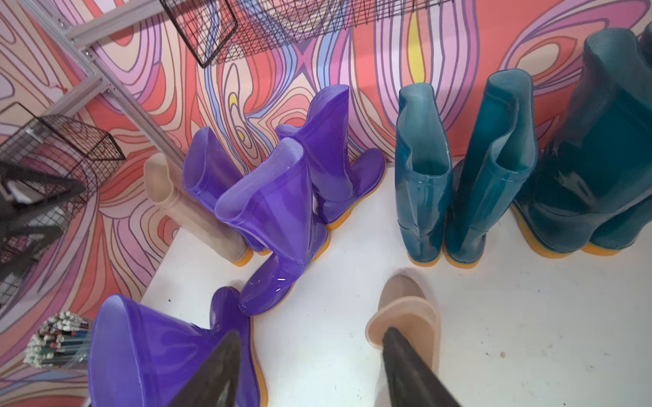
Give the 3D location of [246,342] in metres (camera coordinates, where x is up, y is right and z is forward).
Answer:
(-0.247, -0.154, 0.456)

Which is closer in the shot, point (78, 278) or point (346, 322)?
point (346, 322)

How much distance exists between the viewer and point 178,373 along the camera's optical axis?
0.269 metres

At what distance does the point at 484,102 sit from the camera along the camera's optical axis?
1.089ft

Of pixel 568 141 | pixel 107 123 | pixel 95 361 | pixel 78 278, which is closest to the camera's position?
pixel 95 361

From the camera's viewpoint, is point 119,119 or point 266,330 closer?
point 266,330

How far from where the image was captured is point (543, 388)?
348 mm

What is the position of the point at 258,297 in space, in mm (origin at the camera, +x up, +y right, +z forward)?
(-178, -139, 487)

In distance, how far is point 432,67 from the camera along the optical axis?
0.500m

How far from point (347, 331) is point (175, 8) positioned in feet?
2.270

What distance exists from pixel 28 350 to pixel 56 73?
0.539m

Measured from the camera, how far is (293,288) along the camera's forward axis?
20.70 inches

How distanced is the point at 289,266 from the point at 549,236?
0.438m

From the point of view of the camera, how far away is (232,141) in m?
0.732

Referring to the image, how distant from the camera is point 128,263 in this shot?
2.163ft

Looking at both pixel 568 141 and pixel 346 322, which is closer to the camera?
pixel 568 141

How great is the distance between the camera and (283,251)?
1.388ft

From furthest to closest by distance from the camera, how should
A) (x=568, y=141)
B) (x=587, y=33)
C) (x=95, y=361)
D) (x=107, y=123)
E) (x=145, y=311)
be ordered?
(x=107, y=123)
(x=587, y=33)
(x=568, y=141)
(x=145, y=311)
(x=95, y=361)

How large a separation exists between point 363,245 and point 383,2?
0.431m

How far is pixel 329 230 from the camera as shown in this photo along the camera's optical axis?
58.4 centimetres

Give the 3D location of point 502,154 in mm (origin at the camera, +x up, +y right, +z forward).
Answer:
(49, 189, 272)

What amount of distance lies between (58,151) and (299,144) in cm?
58.1

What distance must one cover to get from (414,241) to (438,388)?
1.250ft
